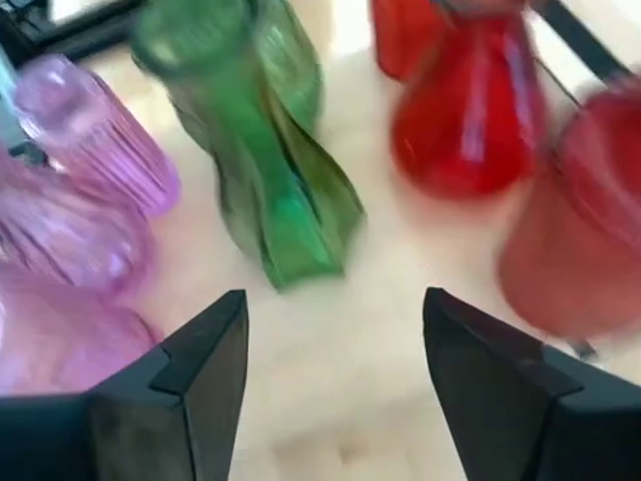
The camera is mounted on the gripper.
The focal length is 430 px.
1. What's the depth to point 550,59? Give it in centimetres. Format: JSON
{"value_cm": 21.4}
2. I want to know how far point 514,453 is from the camera. Give it in centimetres. Format: JSON
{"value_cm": 7.1}
3. For this image, is point 327,258 less than 33 centimetres away from the camera? Format: JSON
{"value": true}
4. Need to know the nearer one: point 493,428 or point 203,163. Format: JSON
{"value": "point 493,428"}
5. Which is closer to where the photo was taken from, point 410,315 or point 586,294? Format: JSON
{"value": "point 586,294"}
